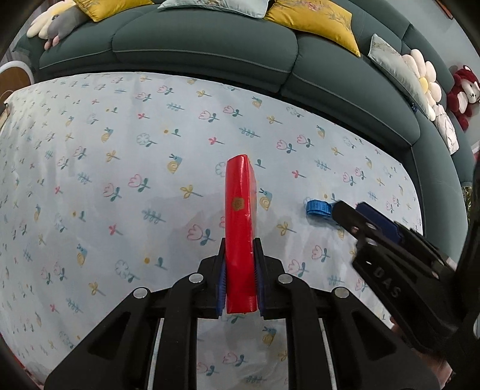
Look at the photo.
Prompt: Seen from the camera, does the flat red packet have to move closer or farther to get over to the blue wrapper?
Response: farther

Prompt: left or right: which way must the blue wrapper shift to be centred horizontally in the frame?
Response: left

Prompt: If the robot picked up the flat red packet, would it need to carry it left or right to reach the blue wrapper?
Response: right

